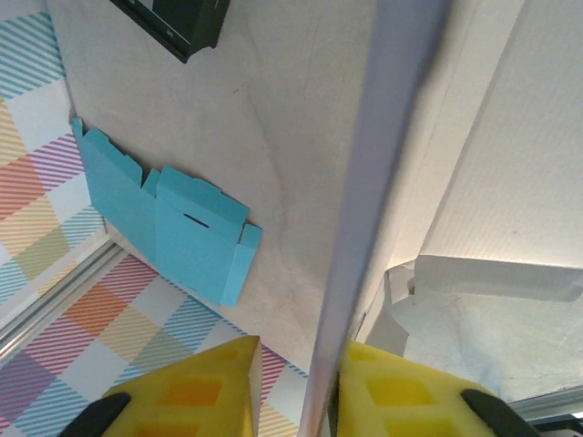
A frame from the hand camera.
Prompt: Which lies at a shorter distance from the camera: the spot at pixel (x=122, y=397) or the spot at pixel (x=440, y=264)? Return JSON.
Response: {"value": "spot at pixel (x=122, y=397)"}

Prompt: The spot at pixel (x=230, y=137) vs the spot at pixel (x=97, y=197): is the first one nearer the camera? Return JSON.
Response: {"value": true}

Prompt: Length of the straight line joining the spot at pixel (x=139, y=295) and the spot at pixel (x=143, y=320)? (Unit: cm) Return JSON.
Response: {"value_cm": 5.9}

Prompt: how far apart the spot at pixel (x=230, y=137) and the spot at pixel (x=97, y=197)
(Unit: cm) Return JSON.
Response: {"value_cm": 37.1}

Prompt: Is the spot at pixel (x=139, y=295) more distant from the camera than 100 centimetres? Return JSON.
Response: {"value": false}

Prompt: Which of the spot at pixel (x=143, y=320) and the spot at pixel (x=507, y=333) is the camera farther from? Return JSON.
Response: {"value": "spot at pixel (x=143, y=320)"}

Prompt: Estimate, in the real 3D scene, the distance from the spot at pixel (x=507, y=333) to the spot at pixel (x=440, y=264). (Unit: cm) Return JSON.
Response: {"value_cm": 11.4}

